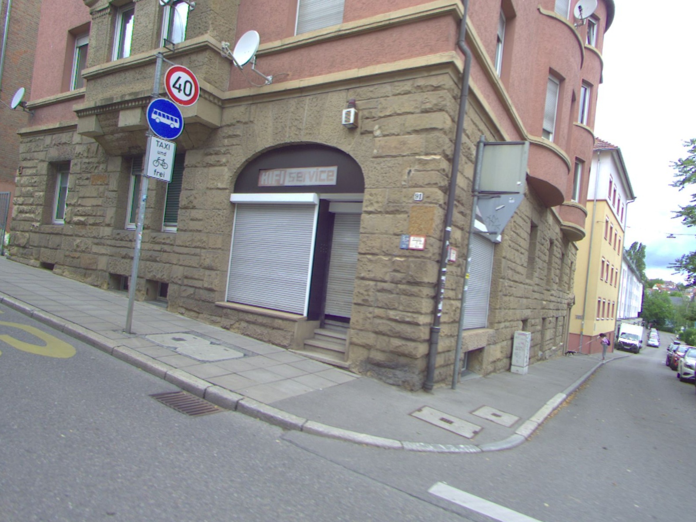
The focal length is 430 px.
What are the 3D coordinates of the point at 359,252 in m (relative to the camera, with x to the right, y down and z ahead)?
(0.21, -0.14, 7.66)

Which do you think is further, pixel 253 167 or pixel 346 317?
pixel 253 167

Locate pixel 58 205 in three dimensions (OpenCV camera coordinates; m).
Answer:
(-8.44, -1.57, 12.87)

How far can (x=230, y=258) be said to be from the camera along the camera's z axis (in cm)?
863

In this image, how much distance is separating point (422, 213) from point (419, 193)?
0.30 m

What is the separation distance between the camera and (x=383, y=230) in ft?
21.8

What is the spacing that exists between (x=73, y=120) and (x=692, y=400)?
18260mm

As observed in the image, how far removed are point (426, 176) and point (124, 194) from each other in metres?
7.97

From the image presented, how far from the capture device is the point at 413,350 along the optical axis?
617 cm

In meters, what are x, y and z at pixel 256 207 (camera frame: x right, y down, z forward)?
(-1.77, -1.01, 8.46)

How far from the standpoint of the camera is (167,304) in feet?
31.3

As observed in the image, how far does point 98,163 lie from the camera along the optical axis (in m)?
11.3

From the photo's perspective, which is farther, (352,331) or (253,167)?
(253,167)

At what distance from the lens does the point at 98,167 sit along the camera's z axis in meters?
11.3

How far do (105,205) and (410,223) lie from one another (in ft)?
27.6

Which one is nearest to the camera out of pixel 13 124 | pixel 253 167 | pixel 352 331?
pixel 352 331

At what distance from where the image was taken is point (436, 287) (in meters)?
6.34

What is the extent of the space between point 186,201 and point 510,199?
6.43 meters

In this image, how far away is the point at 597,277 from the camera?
29.6 meters

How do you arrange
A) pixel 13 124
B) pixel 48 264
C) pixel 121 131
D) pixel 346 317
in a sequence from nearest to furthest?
pixel 346 317 < pixel 121 131 < pixel 48 264 < pixel 13 124

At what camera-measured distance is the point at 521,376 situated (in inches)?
418

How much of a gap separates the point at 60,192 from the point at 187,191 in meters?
6.13
